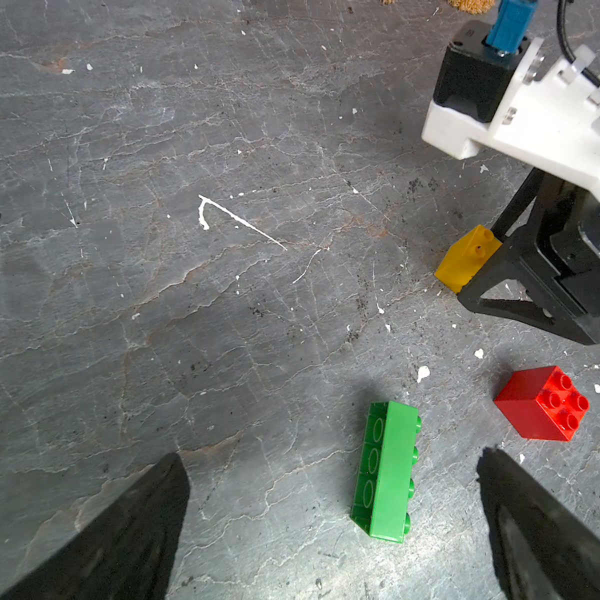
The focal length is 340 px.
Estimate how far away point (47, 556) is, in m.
0.16
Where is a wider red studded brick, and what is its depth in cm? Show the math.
Position in the image: (541, 403)
Opposite edges: (515, 428), (571, 382)
Apparent span = √((571 - 515)² + (428 - 382)²) = 72 px
Physical span ≈ 4.7 cm
Depth = focal length × physical span / apparent span = 340 × 4.7 / 72 = 22.2 cm
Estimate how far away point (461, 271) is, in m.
0.25
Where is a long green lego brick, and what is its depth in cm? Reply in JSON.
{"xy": [384, 484], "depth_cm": 17.7}
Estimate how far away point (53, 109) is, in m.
0.23
